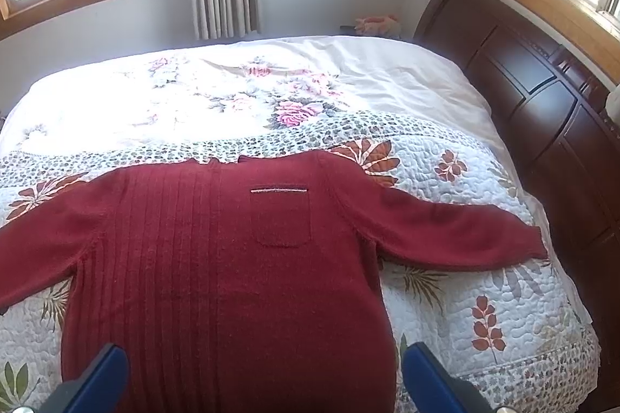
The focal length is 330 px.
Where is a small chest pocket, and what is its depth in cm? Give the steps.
Location: (280, 209)
Edge pixels: (251, 218), (309, 215)
Apparent size = sqrt((309 - 251)**2 + (218 - 215)**2) = 58 px
Actual size ~ 8.6 cm
Depth = focal length * actual size / apparent size = 330 * 8.6 / 58 = 48.9 cm
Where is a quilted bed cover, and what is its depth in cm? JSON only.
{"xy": [518, 324], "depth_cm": 43.5}
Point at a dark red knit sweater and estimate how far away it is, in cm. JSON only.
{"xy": [232, 279], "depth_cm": 43.0}
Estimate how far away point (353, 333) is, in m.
0.42
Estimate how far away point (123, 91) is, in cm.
107.3
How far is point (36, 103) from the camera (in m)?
1.09
